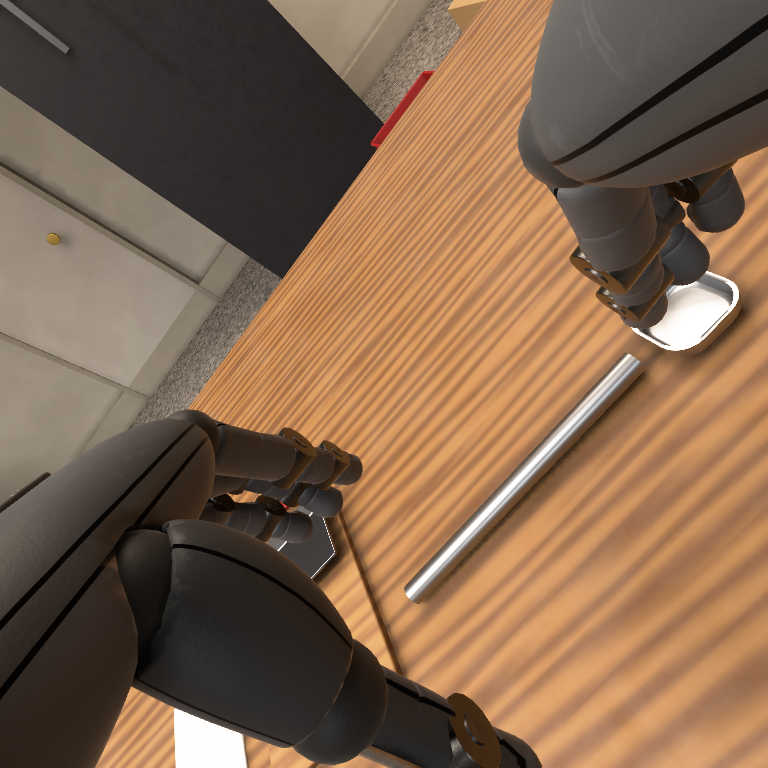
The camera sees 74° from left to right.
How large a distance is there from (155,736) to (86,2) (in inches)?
103.32

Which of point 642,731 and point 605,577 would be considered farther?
point 605,577

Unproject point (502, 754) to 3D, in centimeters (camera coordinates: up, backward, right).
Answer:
(-7.4, -10.1, 2.4)

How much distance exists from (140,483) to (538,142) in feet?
0.258

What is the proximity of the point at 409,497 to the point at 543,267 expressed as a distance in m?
0.223

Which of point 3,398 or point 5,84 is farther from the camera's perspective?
point 3,398

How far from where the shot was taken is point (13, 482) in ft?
12.794

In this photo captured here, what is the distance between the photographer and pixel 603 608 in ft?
0.913

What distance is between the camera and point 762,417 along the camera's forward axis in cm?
26.5

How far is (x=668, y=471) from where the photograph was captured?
28.6 centimetres

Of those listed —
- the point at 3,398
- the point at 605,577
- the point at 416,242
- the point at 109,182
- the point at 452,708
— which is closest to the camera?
the point at 452,708

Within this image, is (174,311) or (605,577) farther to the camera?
(174,311)

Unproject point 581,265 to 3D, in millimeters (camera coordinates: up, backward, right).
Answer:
(24, -102, 40)

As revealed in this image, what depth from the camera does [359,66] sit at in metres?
3.368

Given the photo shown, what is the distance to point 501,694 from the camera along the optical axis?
29.6 cm

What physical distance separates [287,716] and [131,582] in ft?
0.101

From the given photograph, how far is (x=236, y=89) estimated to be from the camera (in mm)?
2381

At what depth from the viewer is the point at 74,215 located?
3.152 meters

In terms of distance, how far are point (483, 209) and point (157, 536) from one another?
0.511 meters

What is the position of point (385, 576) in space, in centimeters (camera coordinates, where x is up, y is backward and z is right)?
(-15.2, -39.9, 0.1)

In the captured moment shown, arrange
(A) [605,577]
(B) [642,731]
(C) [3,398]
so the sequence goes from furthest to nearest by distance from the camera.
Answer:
(C) [3,398] → (A) [605,577] → (B) [642,731]

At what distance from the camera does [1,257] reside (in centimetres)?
312.1

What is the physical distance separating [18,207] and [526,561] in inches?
146.93
